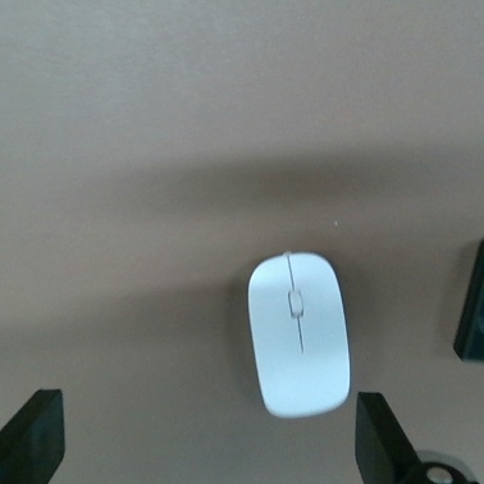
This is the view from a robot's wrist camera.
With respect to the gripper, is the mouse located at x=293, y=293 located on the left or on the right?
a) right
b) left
a) right
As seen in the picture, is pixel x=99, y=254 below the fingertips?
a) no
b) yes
a) no
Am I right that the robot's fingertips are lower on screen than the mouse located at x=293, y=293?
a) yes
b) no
a) yes
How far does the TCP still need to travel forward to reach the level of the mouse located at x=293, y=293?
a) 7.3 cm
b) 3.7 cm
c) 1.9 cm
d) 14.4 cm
d) 14.4 cm
